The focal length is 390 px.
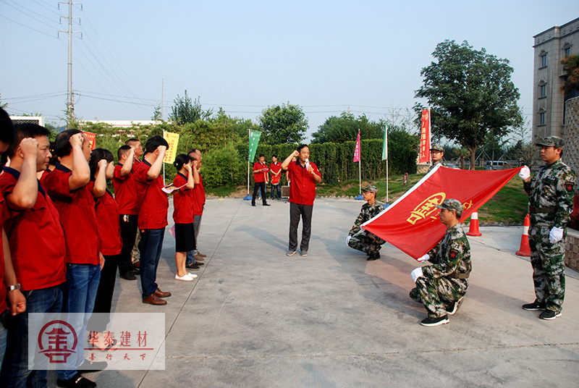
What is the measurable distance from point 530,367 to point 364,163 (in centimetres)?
2071

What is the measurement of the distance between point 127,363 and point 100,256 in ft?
3.04

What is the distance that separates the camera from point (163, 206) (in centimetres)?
448

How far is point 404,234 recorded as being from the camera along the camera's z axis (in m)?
5.66

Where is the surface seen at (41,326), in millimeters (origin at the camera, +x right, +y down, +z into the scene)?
(-1428, 761, 2262)

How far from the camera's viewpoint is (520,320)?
414 cm

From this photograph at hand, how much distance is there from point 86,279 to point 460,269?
3508 mm

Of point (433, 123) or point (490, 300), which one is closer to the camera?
point (490, 300)

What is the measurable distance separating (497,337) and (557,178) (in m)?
1.87

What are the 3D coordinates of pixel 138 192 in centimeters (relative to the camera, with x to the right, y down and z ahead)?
(-193, -2, 503)

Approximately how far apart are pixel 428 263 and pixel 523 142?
128ft

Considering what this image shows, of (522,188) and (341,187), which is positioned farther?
(341,187)

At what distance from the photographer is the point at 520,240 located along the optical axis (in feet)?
26.7

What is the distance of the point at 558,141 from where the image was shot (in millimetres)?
4379

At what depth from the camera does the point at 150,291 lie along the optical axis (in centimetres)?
454

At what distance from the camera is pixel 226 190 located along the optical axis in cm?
2117

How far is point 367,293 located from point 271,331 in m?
1.65

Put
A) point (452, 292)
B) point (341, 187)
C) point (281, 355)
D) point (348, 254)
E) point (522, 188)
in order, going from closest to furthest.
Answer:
point (281, 355) → point (452, 292) → point (348, 254) → point (522, 188) → point (341, 187)

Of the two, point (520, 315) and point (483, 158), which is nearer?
point (520, 315)

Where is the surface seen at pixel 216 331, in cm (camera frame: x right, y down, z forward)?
(-71, 134, 385)

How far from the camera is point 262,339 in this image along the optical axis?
365 cm

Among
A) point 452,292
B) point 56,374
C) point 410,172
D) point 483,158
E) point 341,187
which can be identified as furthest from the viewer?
point 483,158

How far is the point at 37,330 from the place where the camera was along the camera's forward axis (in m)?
2.19
